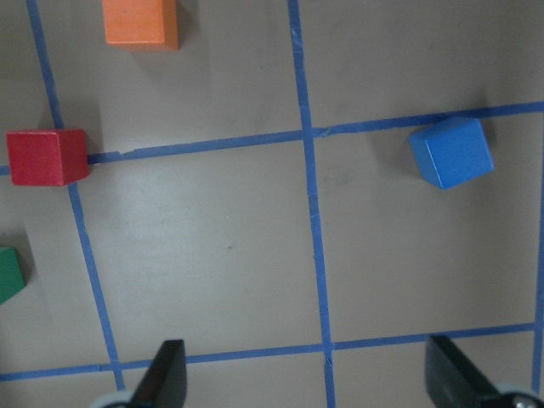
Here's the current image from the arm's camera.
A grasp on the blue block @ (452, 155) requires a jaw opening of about 0.063m.
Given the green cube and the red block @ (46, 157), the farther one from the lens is the green cube.
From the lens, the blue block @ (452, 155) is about 0.347m away.
